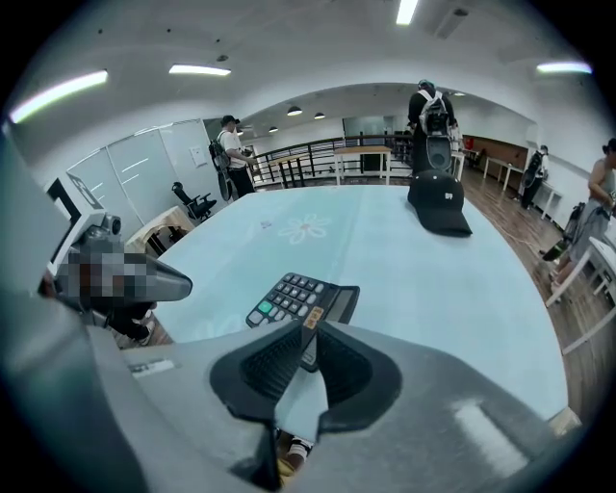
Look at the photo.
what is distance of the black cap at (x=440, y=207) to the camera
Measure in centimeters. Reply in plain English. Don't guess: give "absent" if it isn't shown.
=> About 31.5 cm from the camera.
